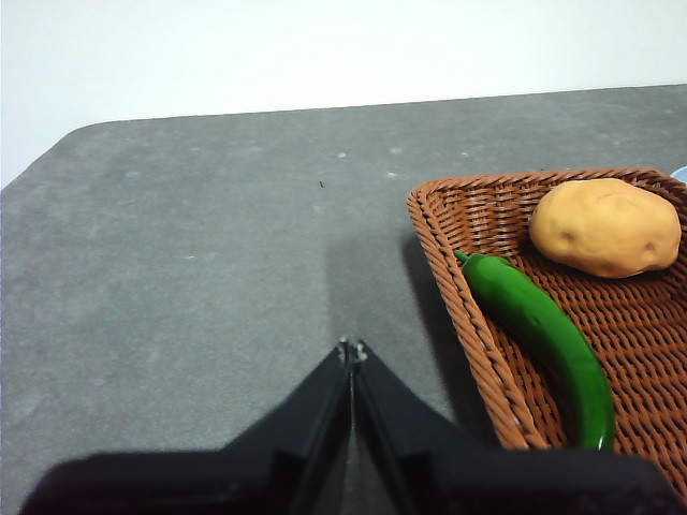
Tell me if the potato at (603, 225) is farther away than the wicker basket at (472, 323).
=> yes
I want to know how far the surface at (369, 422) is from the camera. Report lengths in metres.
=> Depth: 0.096 m.
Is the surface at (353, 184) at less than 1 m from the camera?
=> yes
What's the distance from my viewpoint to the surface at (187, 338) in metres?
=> It's about 0.310 m away.
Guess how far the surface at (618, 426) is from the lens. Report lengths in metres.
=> About 0.231 m.
